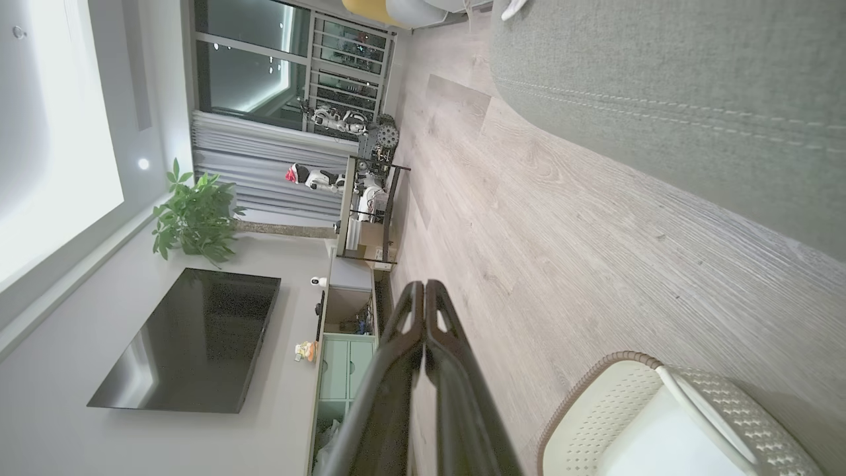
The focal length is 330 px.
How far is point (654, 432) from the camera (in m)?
0.44
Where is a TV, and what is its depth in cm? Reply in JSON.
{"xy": [192, 336], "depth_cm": 226.7}
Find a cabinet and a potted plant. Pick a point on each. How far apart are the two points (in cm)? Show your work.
Cabinet: at (343, 363), depth ≈ 184.2 cm
Potted plant: at (195, 215), depth ≈ 318.5 cm
Difference in the image plane ≈ 199.8 cm
Depth difference = 318.5 - 184.2 = 134.3 cm
Distance = sqrt(difference in the image plane^2 + depth difference^2) = sqrt(199.8^2 + 134.3^2) = 240.7 cm
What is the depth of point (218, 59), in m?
3.48
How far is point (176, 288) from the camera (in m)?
2.65
